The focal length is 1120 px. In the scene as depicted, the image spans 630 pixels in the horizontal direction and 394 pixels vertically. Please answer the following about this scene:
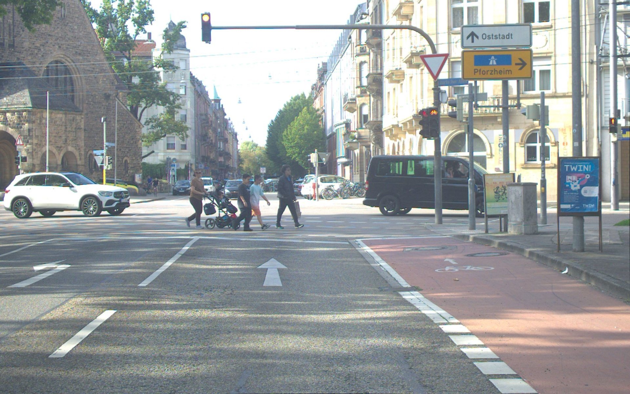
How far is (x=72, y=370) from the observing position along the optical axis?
8556mm

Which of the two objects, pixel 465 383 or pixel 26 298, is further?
pixel 26 298

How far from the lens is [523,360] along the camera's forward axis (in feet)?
29.7

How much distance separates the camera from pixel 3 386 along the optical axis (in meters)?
7.93

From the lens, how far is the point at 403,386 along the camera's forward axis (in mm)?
7886

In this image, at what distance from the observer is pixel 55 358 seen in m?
9.16

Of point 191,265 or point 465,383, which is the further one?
point 191,265

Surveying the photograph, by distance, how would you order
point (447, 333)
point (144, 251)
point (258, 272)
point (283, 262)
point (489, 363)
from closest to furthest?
point (489, 363), point (447, 333), point (258, 272), point (283, 262), point (144, 251)

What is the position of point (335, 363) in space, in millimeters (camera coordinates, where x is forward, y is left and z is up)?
(8822, -176, -1327)

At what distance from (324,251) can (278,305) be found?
27.3 feet

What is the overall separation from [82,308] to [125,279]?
3279mm

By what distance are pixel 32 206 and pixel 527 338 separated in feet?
108

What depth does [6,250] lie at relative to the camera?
22.7m

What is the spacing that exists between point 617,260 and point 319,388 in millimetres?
9517

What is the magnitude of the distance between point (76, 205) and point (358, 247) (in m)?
20.1

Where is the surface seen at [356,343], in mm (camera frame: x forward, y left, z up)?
(9887, -386, -1310)

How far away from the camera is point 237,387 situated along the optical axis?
311 inches

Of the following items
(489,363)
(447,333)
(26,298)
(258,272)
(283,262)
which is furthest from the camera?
(283,262)

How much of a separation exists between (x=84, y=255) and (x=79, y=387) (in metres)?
12.7

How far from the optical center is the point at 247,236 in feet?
82.3

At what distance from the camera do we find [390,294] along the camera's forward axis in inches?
557

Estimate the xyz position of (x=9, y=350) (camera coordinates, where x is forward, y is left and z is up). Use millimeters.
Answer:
(9358, 2524, -1303)
